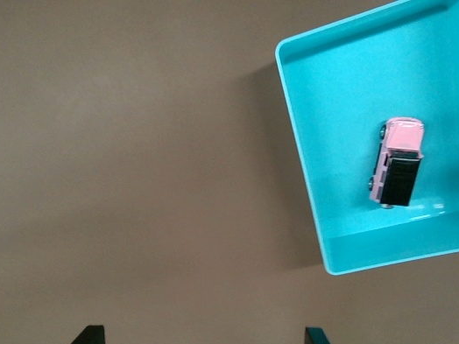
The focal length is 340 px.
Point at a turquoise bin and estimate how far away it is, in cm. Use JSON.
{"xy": [426, 60], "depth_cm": 44.6}
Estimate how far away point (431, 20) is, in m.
0.430
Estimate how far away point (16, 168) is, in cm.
58.7
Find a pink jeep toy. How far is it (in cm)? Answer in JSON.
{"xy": [392, 179], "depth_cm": 44.8}
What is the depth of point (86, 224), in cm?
60.3
